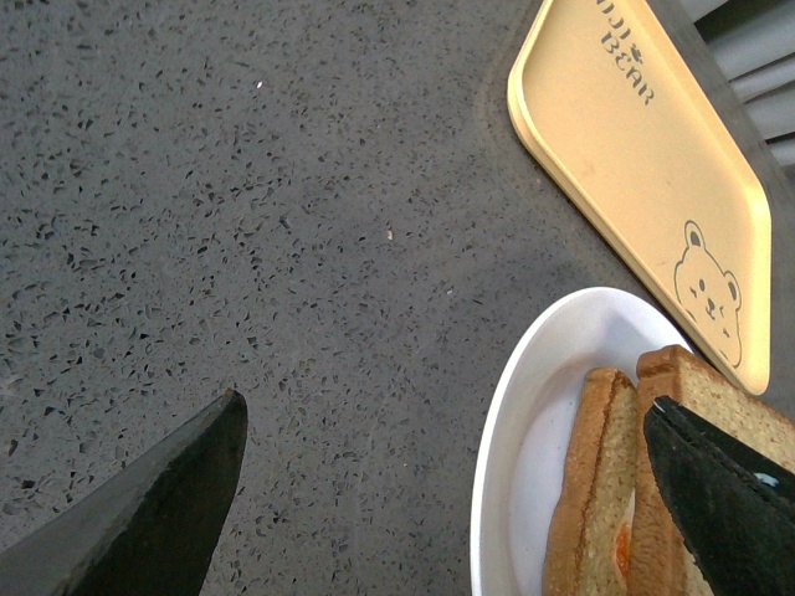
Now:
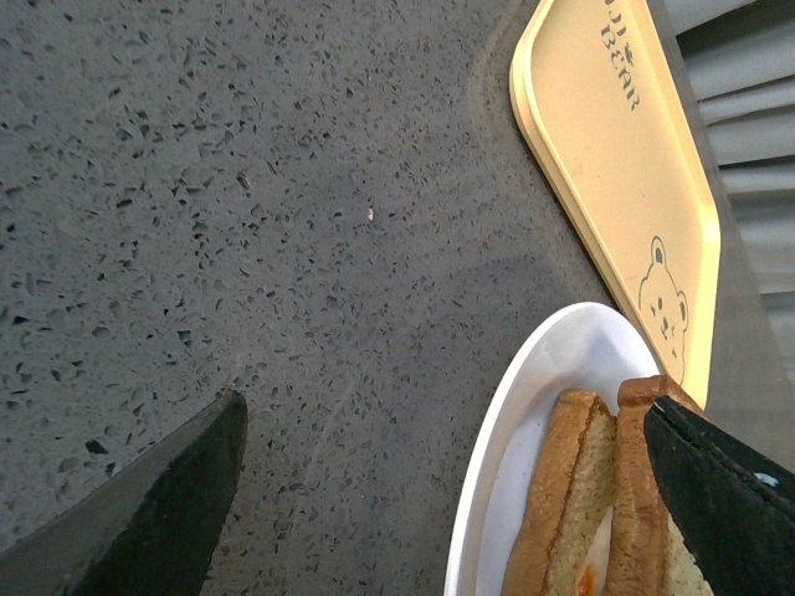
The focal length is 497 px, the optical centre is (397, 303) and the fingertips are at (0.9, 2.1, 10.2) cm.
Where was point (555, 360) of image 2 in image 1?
[569, 341]
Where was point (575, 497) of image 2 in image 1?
[606, 463]
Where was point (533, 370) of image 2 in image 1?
[544, 351]
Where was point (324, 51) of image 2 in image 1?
[338, 113]
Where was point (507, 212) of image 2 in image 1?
[519, 218]
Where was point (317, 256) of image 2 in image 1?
[348, 273]
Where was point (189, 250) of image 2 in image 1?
[250, 278]
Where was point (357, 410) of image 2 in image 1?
[393, 393]
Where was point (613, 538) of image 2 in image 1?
[636, 493]
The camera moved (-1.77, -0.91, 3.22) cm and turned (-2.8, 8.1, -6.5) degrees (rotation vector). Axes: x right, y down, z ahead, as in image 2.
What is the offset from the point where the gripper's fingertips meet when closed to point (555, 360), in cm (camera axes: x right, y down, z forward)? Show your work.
Same point in image 1: (569, 341)
Lens distortion: small
With the camera's turn undone = (569, 341) rotated by (2.8, -8.1, 6.5) degrees = (489, 330)
Parallax in x = 489 − 555 = -66 px
Pixels from centre = 489 − 397 = 92 px
Depth = (focal length × move right − pixels from centre × move ahead) / parallax = (497 × (-1.77) − 92 × 3.22) / (-66) = (-879.69 − 296.24) / (-66) = -1175.93 / (-66) = 17.8 cm
Right of the camera = (x − centre x) × depth / focal length = (555 − 397) × 17.8 / 497 = 5.7 cm
Down from the camera = (y − centre y) × depth / focal length = (360 − 303) × 17.8 / 497 = 2.0 cm
Offset = (right, down, depth) − fingertips = (5.7, 2.0, 17.8) − (0.9, 2.1, 10.2) = (4.8, -0.1, 7.6) cm
Would the fingertips close on that exact spot? no
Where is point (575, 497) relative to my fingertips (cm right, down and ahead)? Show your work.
Same point in image 1: (606, 463)
Lens distortion: small
With the camera's turn undone = (606, 463) rotated by (2.8, -8.1, 6.5) degrees = (509, 448)
Parallax in x = 509 − 575 = -66 px
Pixels from centre = 509 − 397 = 112 px
Depth = (focal length × move right − pixels from centre × move ahead) / parallax = (497 × (-1.77) − 112 × 3.22) / (-66) = (-879.69 − 360.64) / (-66) = -1240.33 / (-66) = 18.8 cm
Right of the camera = (x − centre x) × depth / focal length = (575 − 397) × 18.8 / 497 = 6.7 cm
Down from the camera = (y − centre y) × depth / focal length = (497 − 303) × 18.8 / 497 = 7.3 cm
Offset = (right, down, depth) − fingertips = (6.7, 7.3, 18.8) − (0.9, 2.1, 10.2) = (5.8, 5.2, 8.6) cm
Would the fingertips close on that exact spot? no
